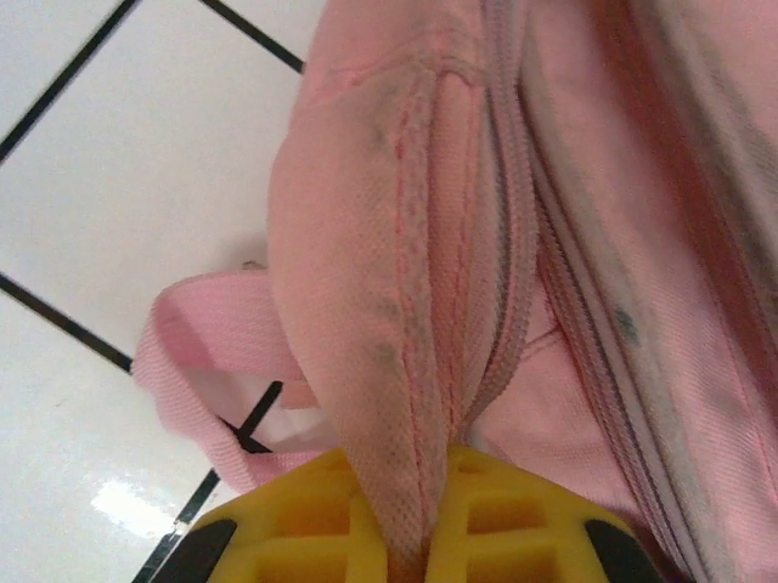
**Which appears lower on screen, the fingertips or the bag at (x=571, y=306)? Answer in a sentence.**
The fingertips are lower in the picture.

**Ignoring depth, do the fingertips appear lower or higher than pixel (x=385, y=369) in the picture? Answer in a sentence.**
The fingertips are lower in the picture.

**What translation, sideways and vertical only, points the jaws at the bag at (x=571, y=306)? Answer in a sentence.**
Shift 5.5 centimeters to the right and 0.4 centimeters up.

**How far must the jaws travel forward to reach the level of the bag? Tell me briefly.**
6.1 centimeters in the pointing direction.

